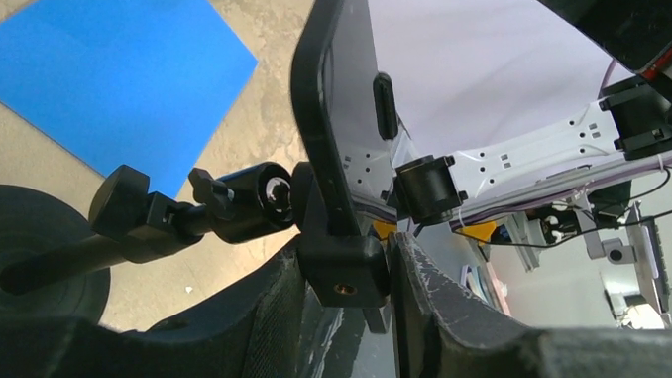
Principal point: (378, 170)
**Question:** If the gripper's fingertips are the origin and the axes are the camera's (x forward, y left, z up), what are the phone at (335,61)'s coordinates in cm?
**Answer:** (-4.3, 0.3, 5.2)

